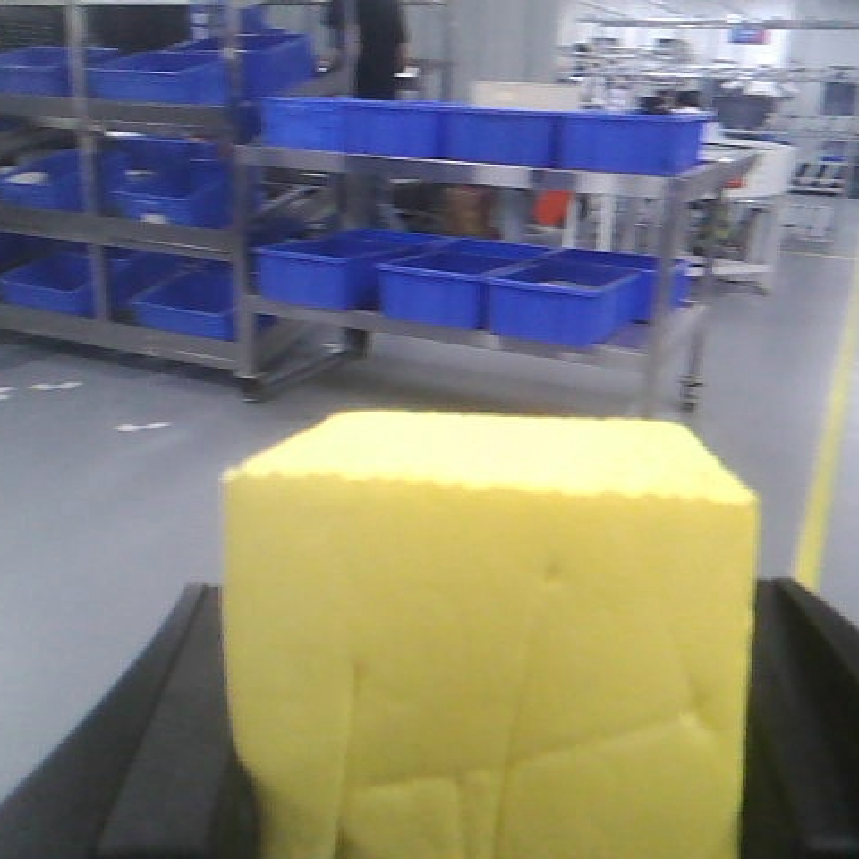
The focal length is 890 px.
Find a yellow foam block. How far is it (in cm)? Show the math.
Position in the image: (487, 616)
Opposite edges: (226, 636), (748, 636)
Apparent size = 748 - 226 = 522 px
True size ≈ 5.0 cm
Distance from the camera = focal length · true size / apparent size = 890 · 5.0 / 522 = 8.5 cm
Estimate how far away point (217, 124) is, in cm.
281.3
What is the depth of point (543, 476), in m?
0.082
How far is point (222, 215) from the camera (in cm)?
311.1
